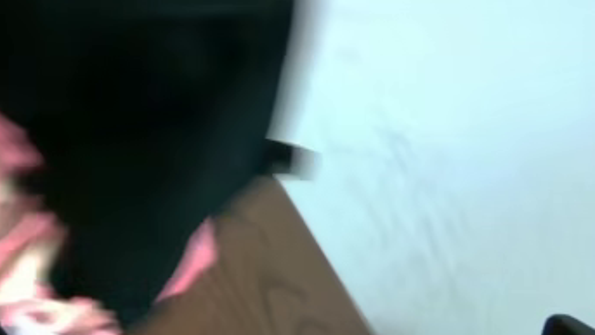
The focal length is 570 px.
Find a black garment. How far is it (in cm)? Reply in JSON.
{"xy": [113, 26], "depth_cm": 19.9}
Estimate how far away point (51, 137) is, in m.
0.213
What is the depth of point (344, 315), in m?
0.737
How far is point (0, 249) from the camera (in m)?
0.226
